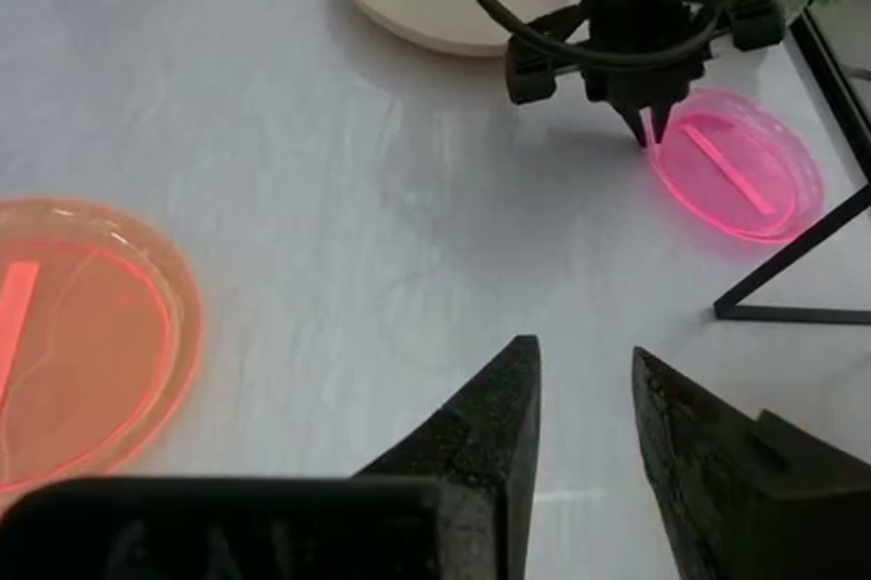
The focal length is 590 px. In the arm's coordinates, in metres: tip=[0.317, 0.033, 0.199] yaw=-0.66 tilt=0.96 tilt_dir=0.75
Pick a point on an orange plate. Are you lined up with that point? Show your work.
Orange plate: at (68, 295)
Going straight down, the gripper lands at: (448, 533)
Offset right in the picture: about -0.194 m
Offset up in the picture: about 0.096 m
Picture right, in the arm's axes = (cos(yaw), sin(yaw)) = (cos(-0.66), sin(-0.66)) = (0.790, -0.613)
Picture up, in the arm's axes = (-sin(yaw), cos(yaw)) = (0.613, 0.790)
Move = offset right * picture right + offset up * picture up = -0.194 * (0.790, -0.613) + 0.096 * (0.613, 0.790) = (-0.094, 0.195) m
New position = tip + move = (0.317, 0.033) + (-0.094, 0.195) = (0.223, 0.228) m
Length of the move = sqrt((-0.094)^2 + 0.195^2) = 0.216 m
Lined up (within 0.02 m)? 0.216 >= 0.02, so no
